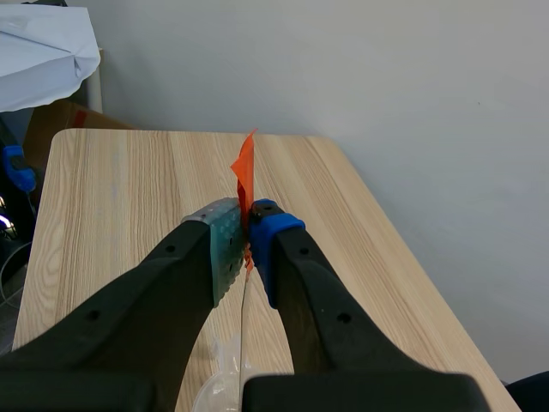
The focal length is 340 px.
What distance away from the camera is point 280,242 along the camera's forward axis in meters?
0.097

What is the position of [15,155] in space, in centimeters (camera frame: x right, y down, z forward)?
(-72.2, -13.2, 90.3)

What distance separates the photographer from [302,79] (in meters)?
0.762

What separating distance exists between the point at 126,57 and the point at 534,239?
3.696 ft

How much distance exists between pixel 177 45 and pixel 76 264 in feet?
1.900

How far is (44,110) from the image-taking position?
89.7 cm

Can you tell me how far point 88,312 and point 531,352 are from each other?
1.390 metres

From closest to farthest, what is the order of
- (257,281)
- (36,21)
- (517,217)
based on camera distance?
(257,281) < (36,21) < (517,217)

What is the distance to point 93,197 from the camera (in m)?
0.523

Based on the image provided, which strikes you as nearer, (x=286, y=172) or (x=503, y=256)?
(x=286, y=172)

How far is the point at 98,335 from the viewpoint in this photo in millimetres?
58

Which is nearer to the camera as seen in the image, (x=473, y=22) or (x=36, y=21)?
(x=473, y=22)

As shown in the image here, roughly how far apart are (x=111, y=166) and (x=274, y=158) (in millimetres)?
316

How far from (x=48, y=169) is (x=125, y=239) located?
19.3 centimetres

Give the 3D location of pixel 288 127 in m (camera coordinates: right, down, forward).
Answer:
(0.023, -0.192, 0.844)

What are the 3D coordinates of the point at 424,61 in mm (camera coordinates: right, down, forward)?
(292, -288, 672)

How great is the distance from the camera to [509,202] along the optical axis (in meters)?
0.788

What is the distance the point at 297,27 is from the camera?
700 mm

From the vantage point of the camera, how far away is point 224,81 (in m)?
0.817

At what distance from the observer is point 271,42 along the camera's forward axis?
2.400 ft

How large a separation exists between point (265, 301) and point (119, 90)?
0.772 metres

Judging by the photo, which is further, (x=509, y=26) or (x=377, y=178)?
(x=377, y=178)

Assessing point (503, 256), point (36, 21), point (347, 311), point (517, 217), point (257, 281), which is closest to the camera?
point (347, 311)
